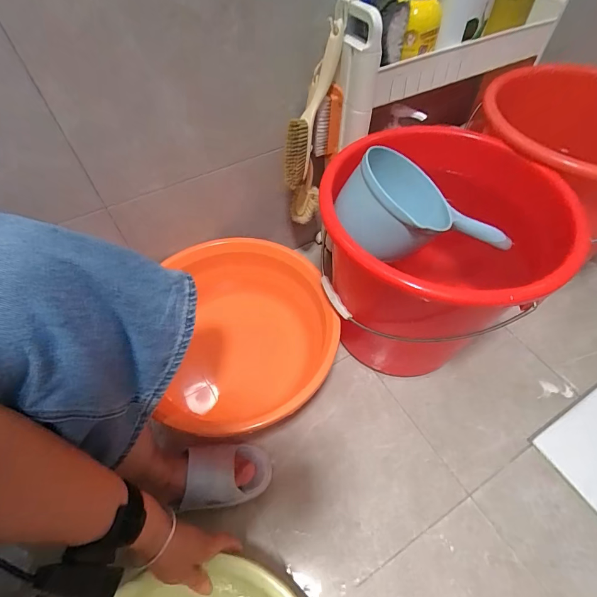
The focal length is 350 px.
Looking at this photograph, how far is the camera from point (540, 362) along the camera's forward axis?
2.355 feet

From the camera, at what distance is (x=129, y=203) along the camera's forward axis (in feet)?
1.885

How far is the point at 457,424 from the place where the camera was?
0.646 m

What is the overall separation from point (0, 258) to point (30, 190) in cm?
27.4

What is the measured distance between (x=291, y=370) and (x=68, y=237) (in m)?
0.495

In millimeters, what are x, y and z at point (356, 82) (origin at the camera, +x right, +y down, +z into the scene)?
(87, -327, 531)

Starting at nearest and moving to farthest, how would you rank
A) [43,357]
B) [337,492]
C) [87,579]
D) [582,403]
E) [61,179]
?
[43,357] < [87,579] < [61,179] < [337,492] < [582,403]

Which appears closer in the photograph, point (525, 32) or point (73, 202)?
point (73, 202)

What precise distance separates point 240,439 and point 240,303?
0.272 meters

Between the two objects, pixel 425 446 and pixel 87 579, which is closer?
pixel 87 579

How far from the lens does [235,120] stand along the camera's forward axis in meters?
0.565

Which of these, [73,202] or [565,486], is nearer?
[73,202]

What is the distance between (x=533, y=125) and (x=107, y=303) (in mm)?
790

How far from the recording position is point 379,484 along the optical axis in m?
0.589

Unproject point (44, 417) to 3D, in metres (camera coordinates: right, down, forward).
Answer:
(-0.231, 0.108, 0.321)

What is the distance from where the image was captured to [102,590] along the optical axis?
1.132 ft

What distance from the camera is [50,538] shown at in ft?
1.011

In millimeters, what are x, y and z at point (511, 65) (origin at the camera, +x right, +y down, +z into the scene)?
(392, -428, 645)

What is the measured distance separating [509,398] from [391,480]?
28.7cm

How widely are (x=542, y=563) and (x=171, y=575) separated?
52.9 cm

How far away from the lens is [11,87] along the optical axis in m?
0.406

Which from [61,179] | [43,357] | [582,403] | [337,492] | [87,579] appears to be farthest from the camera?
[582,403]

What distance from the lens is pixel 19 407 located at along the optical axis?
30.7 centimetres
